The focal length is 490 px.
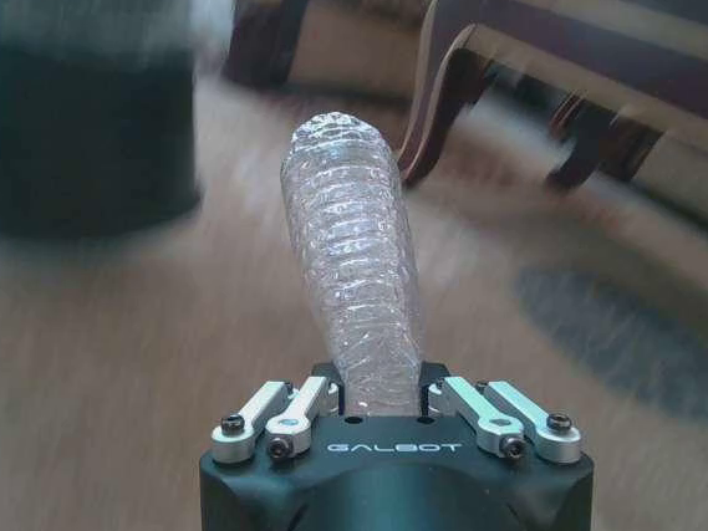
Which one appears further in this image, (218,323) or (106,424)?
(218,323)

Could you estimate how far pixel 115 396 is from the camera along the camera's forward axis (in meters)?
0.408

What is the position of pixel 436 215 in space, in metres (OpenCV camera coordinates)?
(0.163, -0.099, 0.968)

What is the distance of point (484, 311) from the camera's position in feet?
2.352

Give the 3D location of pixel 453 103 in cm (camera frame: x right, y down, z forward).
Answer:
(19.2, -31.2, 93.5)

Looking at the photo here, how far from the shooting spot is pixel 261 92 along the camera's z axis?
1.314 m

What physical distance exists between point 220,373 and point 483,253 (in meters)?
0.575

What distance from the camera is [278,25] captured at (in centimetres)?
121.0

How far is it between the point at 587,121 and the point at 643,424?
3.413ft

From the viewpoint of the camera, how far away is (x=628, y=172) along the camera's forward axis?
177.8 centimetres

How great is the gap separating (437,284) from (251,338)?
32.4cm

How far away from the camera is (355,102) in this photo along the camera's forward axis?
5.014 ft

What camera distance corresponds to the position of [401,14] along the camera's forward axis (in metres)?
1.365

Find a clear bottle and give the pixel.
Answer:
[354,281]

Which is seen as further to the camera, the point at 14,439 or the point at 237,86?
the point at 237,86

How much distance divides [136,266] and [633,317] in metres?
0.814

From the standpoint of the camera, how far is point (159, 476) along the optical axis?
1.188 ft

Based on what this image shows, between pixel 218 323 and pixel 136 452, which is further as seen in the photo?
pixel 218 323
